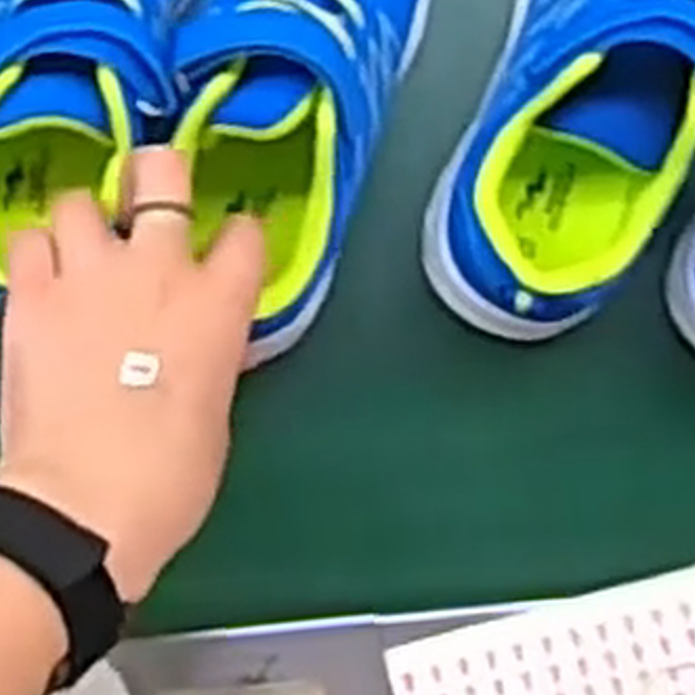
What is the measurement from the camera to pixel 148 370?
1.590 ft

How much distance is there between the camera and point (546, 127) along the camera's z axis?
0.559 meters

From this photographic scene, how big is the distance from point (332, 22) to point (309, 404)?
0.479 ft

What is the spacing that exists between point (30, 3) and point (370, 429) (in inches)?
7.99

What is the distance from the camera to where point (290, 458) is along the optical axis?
599 millimetres

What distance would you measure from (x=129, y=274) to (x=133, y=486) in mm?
72

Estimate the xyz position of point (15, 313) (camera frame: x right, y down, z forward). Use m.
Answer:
(-0.105, -0.010, 0.502)

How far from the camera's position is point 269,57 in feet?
1.708

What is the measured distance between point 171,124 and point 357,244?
100 mm

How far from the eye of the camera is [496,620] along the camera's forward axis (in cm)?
57.4

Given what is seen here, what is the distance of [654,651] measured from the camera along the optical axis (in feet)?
1.889

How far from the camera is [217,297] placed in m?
0.511

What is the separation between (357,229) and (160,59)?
0.114 meters

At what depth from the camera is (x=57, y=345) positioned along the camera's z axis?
0.491 meters

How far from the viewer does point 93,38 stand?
516 mm

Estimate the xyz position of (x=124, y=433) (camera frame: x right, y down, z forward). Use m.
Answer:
(-0.066, 0.026, 0.477)

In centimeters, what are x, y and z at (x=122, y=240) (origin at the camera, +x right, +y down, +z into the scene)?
(-7.2, -3.4, 51.1)
